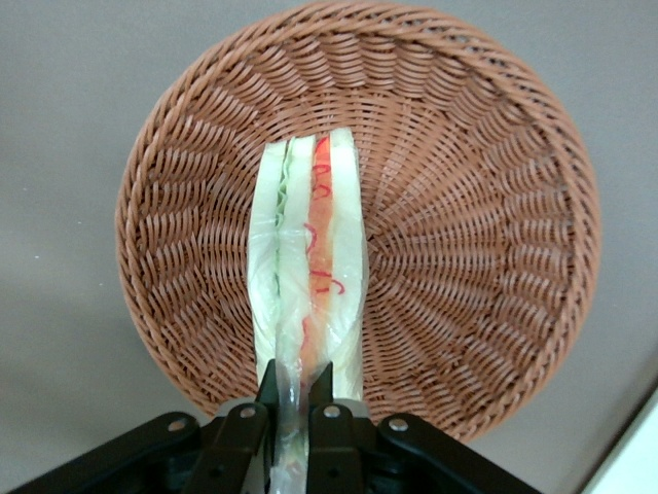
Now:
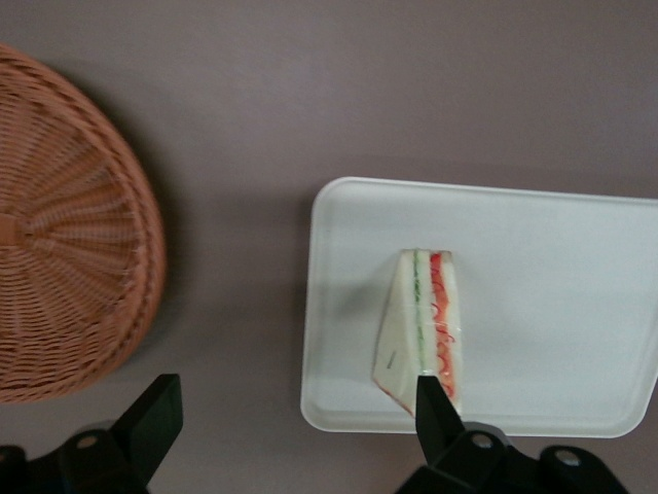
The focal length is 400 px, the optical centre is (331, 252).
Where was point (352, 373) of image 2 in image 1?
out of view
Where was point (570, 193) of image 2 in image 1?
out of view
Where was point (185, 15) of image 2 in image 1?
out of view
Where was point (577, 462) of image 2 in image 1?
on the gripper
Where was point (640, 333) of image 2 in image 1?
out of view
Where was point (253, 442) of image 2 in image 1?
out of view
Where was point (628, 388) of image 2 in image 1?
out of view
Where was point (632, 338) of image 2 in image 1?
out of view
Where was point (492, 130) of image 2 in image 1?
out of view
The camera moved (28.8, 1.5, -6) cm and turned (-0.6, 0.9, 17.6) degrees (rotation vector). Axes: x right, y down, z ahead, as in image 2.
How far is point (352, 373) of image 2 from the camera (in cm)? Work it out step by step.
In image 1: out of view, so can't triangulate
Depth by eye ≈ 41.4 cm
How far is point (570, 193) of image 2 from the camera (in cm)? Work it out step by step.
In image 1: out of view, so can't triangulate
Depth by eye ≈ 37.2 cm
